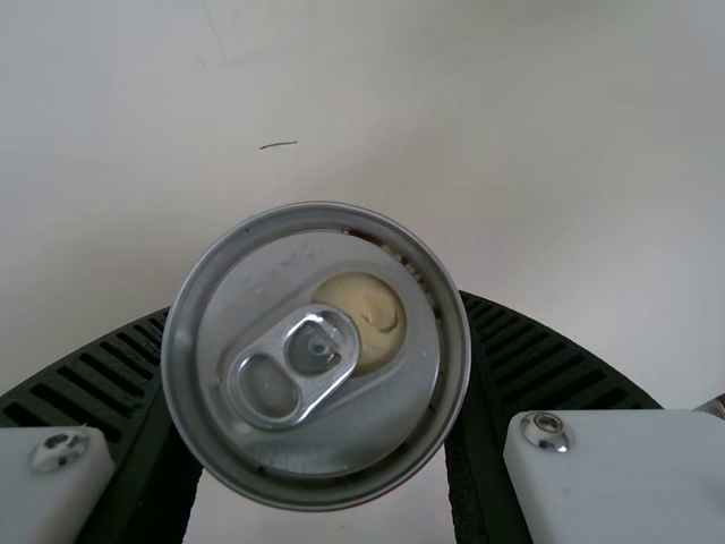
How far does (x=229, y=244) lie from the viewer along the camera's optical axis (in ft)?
0.302

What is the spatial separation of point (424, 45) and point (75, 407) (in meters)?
0.291

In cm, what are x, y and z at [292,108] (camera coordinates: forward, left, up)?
(27.4, 4.3, 9.7)

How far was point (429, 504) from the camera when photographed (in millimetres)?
223

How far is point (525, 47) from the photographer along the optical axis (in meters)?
0.302

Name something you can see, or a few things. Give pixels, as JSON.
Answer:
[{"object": "ring-pull can", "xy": [317, 452]}]

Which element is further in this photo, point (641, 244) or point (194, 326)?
point (641, 244)

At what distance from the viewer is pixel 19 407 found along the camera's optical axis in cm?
7.6

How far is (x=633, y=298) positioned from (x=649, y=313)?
0.012 m

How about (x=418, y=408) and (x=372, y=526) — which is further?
(x=372, y=526)

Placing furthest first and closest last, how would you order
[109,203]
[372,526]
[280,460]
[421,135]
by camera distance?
[421,135] → [109,203] → [372,526] → [280,460]

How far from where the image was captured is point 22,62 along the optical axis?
266 mm

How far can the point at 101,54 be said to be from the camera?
27.2 centimetres

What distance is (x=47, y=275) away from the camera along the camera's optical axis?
23.5 cm

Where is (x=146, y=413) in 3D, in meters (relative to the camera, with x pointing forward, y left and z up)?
(0.082, 0.040, -0.028)

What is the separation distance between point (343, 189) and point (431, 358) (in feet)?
0.610

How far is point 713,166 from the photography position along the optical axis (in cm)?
29.1

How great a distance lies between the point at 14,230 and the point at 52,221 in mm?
20
